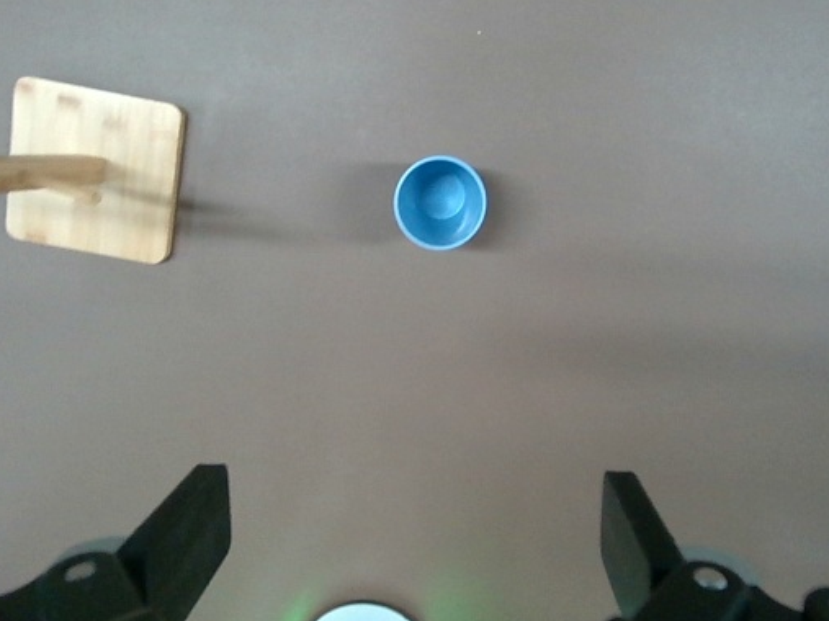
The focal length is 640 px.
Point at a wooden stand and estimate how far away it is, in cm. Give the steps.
Location: (89, 174)
Endpoints: (42, 244), (73, 85)
Size in pixels = √((73 − 42)² + (244 − 85)²) = 162 px
Physical size ≈ 16.2 cm
Depth = focal length × physical size ÷ size in pixels = 640 × 16.2 ÷ 162 = 64.0 cm
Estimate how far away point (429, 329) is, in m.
0.669
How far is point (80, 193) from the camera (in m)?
0.508
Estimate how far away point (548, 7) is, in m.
0.614
